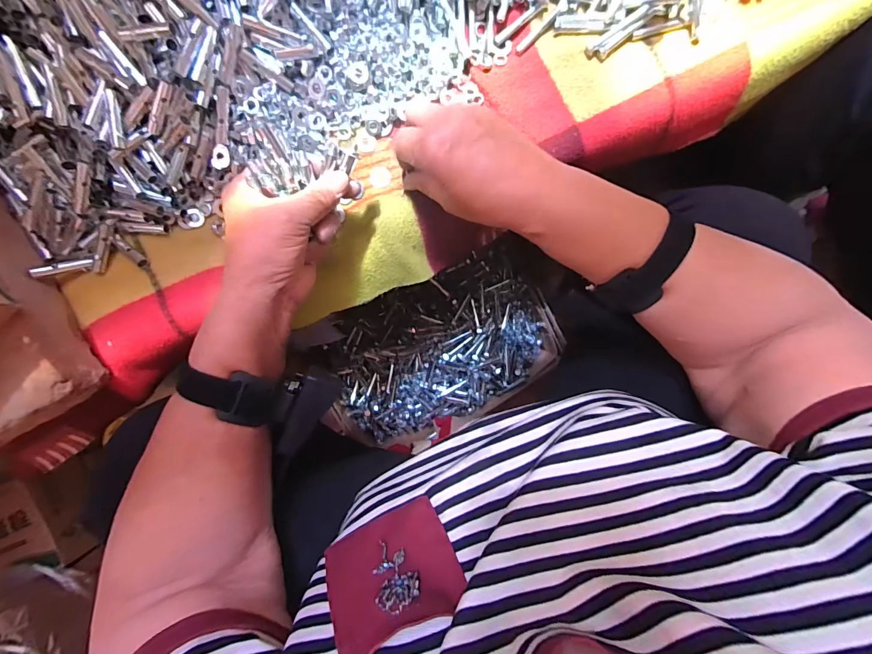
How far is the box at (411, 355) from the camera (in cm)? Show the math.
Endpoints: (329, 417), (553, 313)
True size: about 40.9 cm
Size in pixels = sqrt((553 - 329)^2 + (417 - 313)^2) = 247 px
Focal length: about 390 px
Distance from the camera = focal length * true size / size in pixels = 390 * 40.9 / 247 = 64.6 cm
